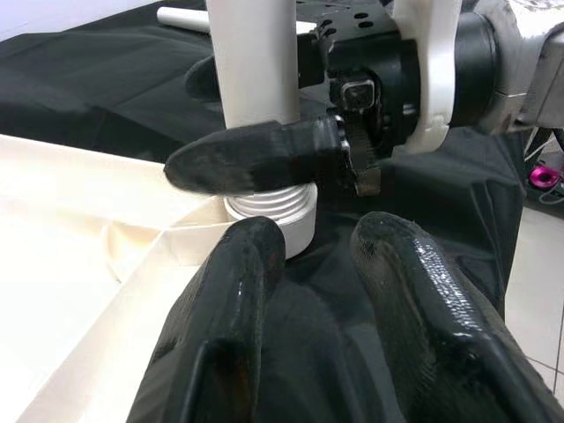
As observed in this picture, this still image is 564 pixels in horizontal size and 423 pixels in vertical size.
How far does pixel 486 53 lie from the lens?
0.452ft

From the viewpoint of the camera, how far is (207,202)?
0.205 meters

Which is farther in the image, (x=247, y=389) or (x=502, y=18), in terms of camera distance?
(x=502, y=18)

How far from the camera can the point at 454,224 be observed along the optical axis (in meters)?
0.247

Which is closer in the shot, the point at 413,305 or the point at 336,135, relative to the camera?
the point at 413,305

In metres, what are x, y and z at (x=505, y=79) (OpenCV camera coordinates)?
(0.085, -0.051, 0.139)

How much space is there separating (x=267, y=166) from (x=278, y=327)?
9.1 cm

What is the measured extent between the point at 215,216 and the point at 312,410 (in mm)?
110

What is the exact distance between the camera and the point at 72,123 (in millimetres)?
325

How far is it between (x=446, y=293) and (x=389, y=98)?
93 millimetres

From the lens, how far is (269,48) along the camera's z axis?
0.500ft

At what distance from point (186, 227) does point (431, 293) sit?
152mm

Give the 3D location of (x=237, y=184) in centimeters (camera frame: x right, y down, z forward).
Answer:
(-2.2, -1.1, 15.6)

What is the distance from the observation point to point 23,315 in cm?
18.9

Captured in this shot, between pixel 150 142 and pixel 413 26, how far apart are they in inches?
9.21

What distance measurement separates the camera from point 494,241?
243mm

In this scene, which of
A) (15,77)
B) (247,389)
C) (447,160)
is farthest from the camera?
(15,77)

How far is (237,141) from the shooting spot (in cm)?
14.4

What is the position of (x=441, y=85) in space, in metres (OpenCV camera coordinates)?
(0.057, -0.046, 0.132)

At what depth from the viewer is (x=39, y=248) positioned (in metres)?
0.221

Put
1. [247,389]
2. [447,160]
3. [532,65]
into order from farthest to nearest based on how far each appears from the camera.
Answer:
1. [447,160]
2. [532,65]
3. [247,389]

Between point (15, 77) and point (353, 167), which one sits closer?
point (353, 167)
